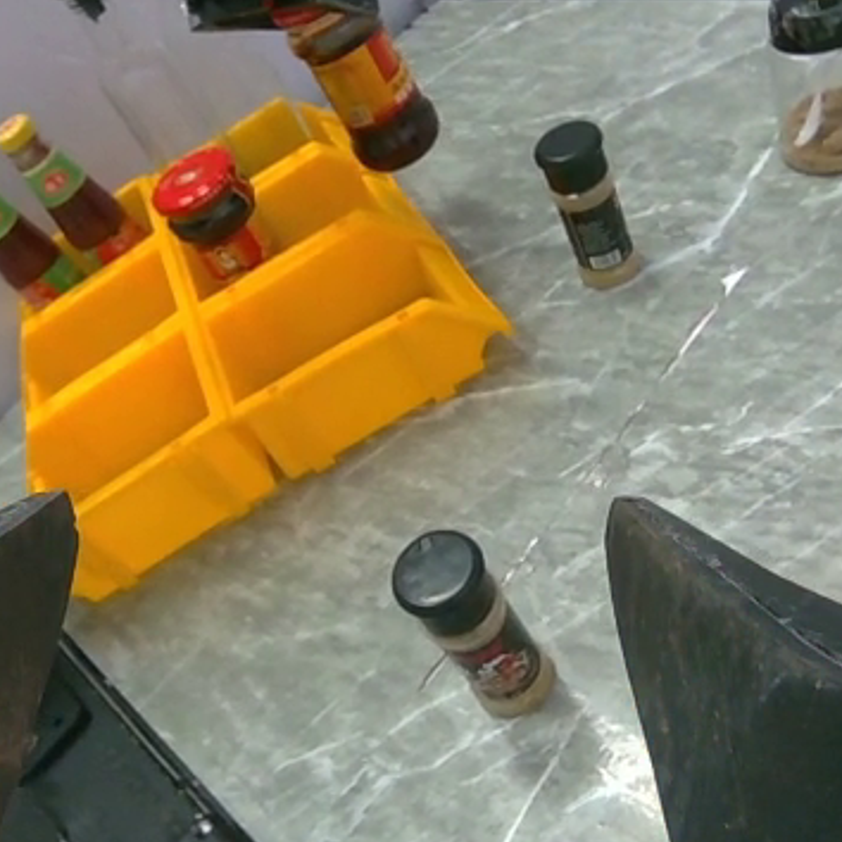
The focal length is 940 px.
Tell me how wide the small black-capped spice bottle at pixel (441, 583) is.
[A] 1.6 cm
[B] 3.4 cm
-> [B]
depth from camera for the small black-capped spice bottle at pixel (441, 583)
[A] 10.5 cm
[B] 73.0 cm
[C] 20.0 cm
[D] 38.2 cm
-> [D]
